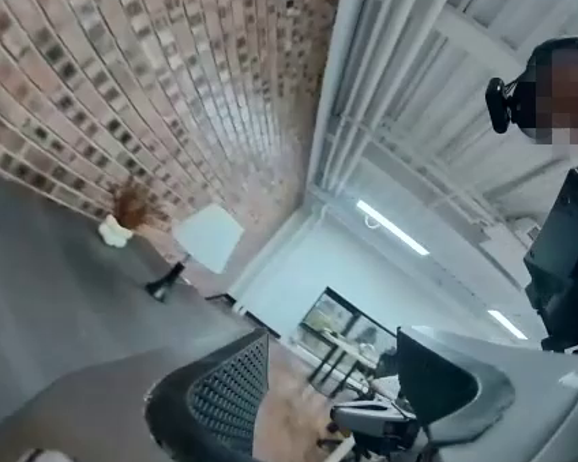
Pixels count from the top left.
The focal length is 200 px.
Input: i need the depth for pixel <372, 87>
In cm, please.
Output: 129.7 cm
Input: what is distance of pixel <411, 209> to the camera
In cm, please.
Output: 271.0 cm
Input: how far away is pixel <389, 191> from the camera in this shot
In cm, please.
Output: 279.9 cm
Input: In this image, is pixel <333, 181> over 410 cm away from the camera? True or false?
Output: false
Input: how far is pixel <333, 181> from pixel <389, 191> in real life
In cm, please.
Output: 86.4 cm
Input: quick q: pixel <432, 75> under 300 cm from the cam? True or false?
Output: true
